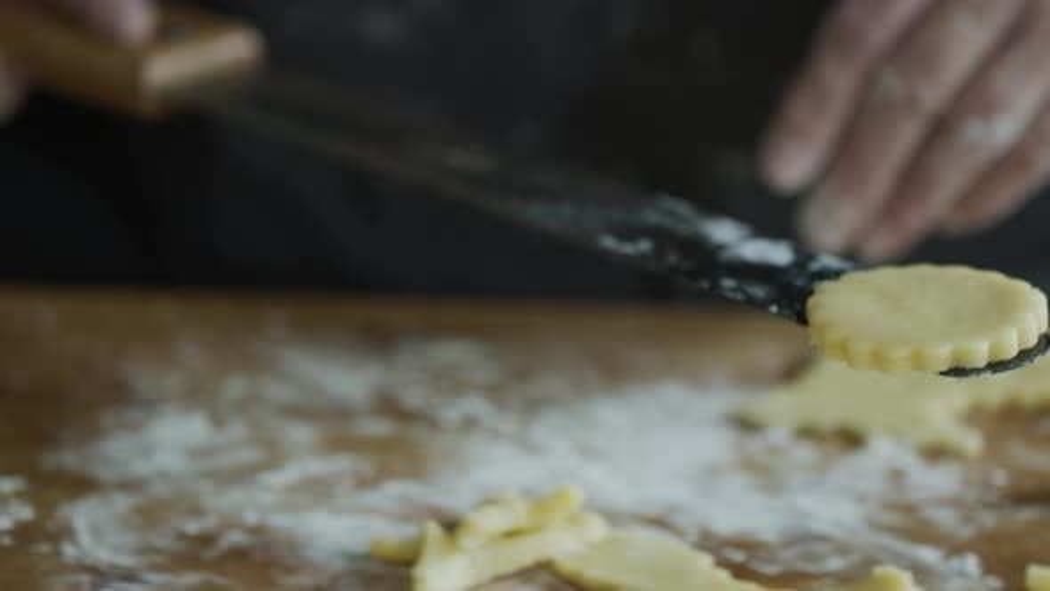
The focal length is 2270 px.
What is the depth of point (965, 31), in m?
0.712
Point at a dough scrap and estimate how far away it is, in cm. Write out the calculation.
Location: (872, 406)
Opposite edges: (744, 408), (979, 431)
Span in the image = √((979 − 744)² + (431 − 408)²) = 236 px
True span ≈ 7.2 cm
Depth = focal length × true span / span in the image = 2270 × 7.2 / 236 = 69.3 cm
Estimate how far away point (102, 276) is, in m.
0.826
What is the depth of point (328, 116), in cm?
69.4
